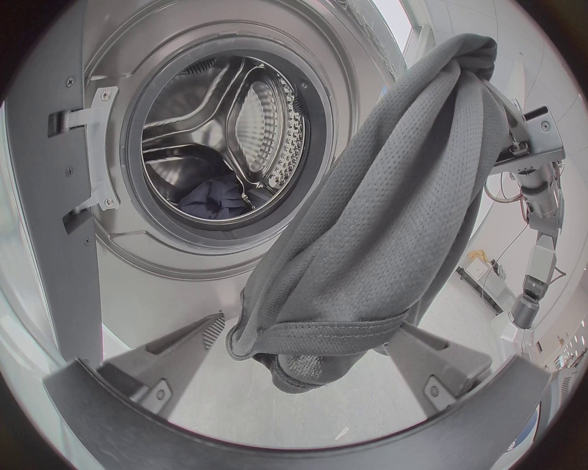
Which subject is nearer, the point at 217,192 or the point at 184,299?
the point at 184,299

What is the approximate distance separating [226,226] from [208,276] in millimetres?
105

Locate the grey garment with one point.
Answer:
[367,232]

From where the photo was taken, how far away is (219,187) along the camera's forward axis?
1.193 feet

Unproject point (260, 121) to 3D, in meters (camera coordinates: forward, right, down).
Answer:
(0.432, -0.106, -0.361)

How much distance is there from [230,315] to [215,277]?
0.178 meters

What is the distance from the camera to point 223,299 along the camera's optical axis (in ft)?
1.127

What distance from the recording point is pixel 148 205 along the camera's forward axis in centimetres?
14.6

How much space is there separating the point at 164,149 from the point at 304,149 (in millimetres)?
360

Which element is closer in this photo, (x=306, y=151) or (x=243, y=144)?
(x=306, y=151)

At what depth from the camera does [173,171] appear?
0.359 m

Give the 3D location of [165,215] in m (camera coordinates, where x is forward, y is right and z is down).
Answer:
(0.172, -0.167, -0.026)

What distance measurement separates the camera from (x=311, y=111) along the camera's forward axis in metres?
0.233

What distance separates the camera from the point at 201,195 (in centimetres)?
35.2

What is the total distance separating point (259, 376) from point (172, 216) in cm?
44.0

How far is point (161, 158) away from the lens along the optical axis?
12.60 inches

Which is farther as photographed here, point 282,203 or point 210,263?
point 282,203

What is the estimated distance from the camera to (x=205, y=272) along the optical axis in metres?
0.269
